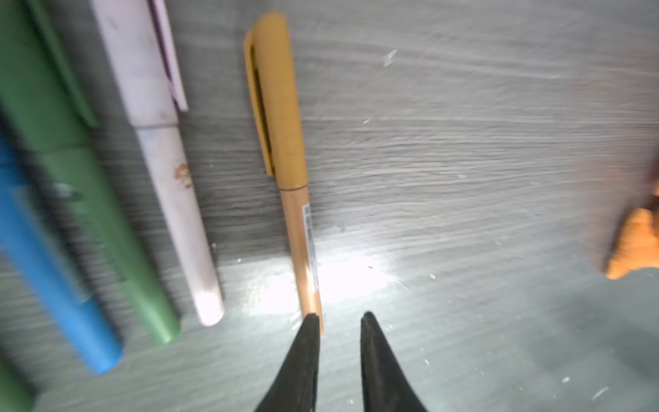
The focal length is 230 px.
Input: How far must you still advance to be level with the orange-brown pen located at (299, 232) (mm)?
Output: The orange-brown pen located at (299, 232) is 24 mm ahead.
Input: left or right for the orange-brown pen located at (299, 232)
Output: My answer: left.
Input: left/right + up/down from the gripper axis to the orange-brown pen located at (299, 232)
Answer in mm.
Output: The sideways and vertical offset from the gripper's axis to the orange-brown pen located at (299, 232) is 16 mm left and 28 mm up.
